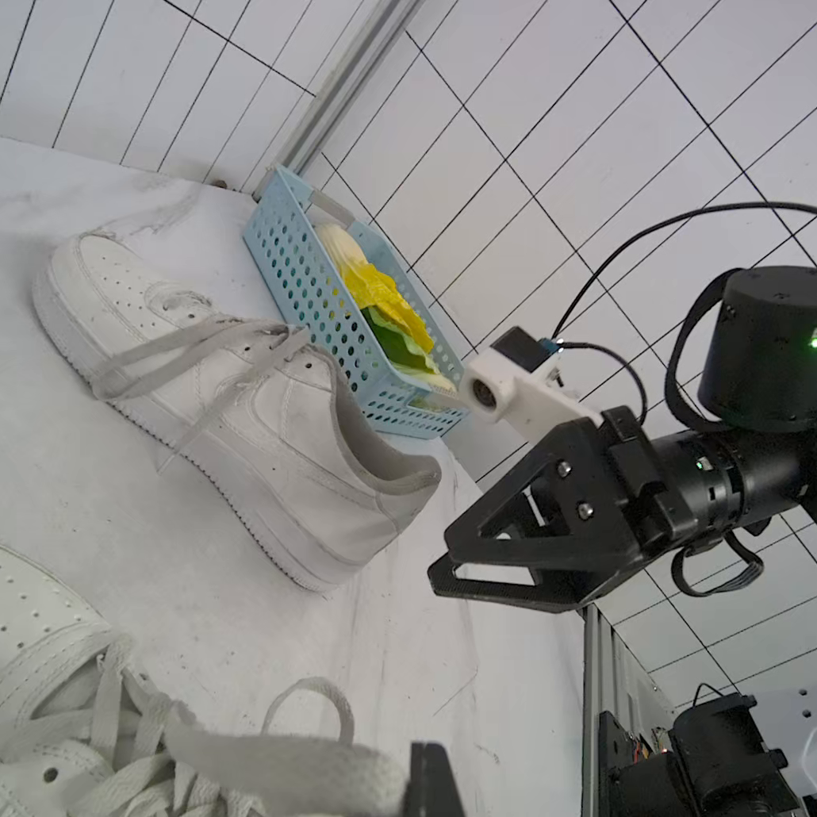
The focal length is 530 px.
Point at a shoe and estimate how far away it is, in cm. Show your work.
Pixel: (228, 385)
Opposite edges: (71, 240), (391, 540)
Size in the image = √((391 - 71)² + (540 - 240)²) = 439 px
Actual size ≈ 25.9 cm
Depth = focal length · actual size / size in the image = 530 · 25.9 / 439 = 31.3 cm
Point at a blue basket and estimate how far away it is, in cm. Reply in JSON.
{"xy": [402, 408], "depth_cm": 54.1}
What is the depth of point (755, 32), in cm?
51.2
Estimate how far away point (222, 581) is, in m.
0.325
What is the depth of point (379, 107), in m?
0.659
